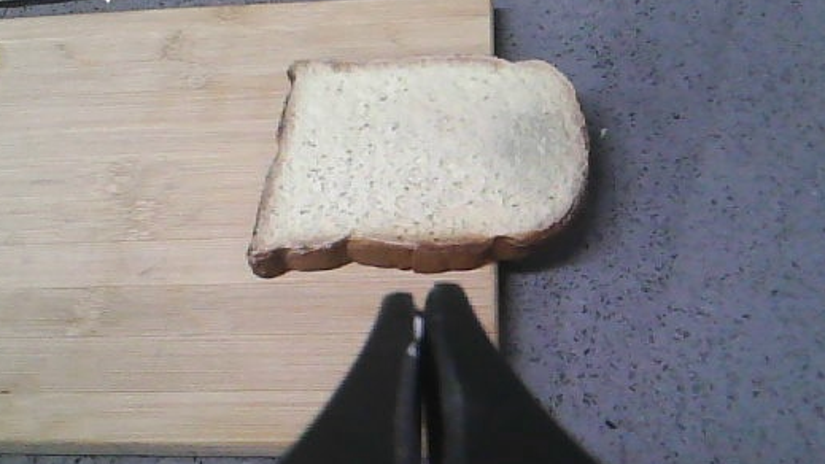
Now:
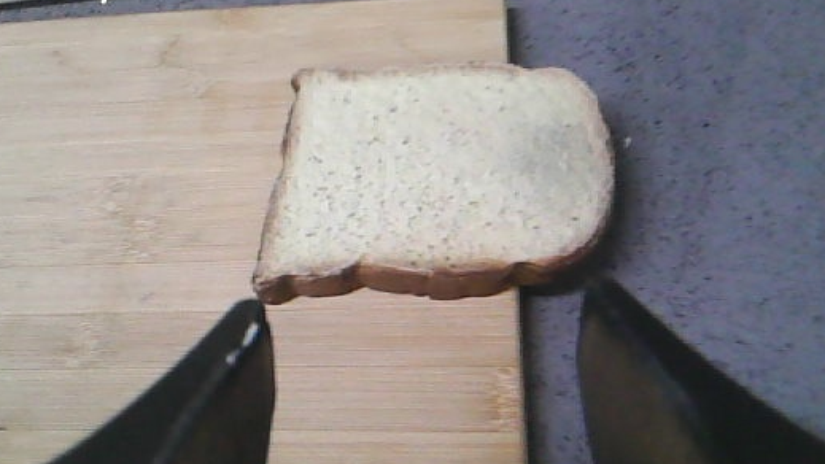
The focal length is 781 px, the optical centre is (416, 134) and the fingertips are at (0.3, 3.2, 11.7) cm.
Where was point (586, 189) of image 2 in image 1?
[562, 170]
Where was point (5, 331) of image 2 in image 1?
[9, 303]
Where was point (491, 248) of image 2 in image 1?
[473, 224]
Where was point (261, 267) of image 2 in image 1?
[256, 241]
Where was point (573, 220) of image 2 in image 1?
[549, 198]
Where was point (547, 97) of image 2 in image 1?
[528, 87]
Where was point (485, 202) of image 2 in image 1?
[468, 182]
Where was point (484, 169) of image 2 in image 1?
[467, 152]
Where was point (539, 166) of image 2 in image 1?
[519, 150]
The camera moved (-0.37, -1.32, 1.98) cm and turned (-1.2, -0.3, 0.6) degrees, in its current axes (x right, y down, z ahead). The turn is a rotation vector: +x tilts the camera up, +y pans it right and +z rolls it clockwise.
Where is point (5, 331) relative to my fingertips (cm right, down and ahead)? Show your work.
In image 1: (9, 303)
Lens distortion: small
With the camera's turn undone = (9, 303) rotated by (1.2, 0.3, -0.6) degrees = (18, 290)
Disparity in y = 290 - 331 = -41 px
Pixels from centre = 290 - 134 = 156 px
Depth = (focal length * move down - pixels from centre * move ahead) / disparity = (781 * (-1.32) - 156 * 1.98) / (-41) = (-1030.92 - 308.88) / (-41) = -1339.8 / (-41) = 32.7 cm
Right of the camera ~ -17.0 cm
Down from the camera ~ 8.2 cm
From the fingertips = (right, down, depth) - fingertips = (-17.0, 8.2, 32.7) - (0.3, 3.2, 11.7) = (-17.3, 5.0, 21.0) cm
Between the fingers? no
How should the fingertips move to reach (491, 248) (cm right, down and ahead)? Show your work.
In image 1: (473, 224)
Lens distortion: small
With the camera's turn undone = (473, 224) rotated by (1.2, 0.3, -0.6) degrees = (478, 207)
Disparity in y = 207 - 248 = -41 px
Pixels from centre = 207 - 134 = 73 px
Depth = (focal length * move down - pixels from centre * move ahead) / disparity = (781 * (-1.32) - 73 * 1.98) / (-41) = (-1030.92 - 144.54) / (-41) = -1175.46 / (-41) = 28.7 cm
Right of the camera = (x - centre x) * depth / focal length = (491 - 416) * 28.7 / 781 = 2.8 cm
Down from the camera = (y - centre y) * depth / focal length = (248 - 134) * 28.7 / 781 = 4.2 cm
From the fingertips = (right, down, depth) - fingertips = (2.8, 4.2, 28.7) - (0.3, 3.2, 11.7) = (2.5, 1.0, 17.0) cm
Between the fingers? no
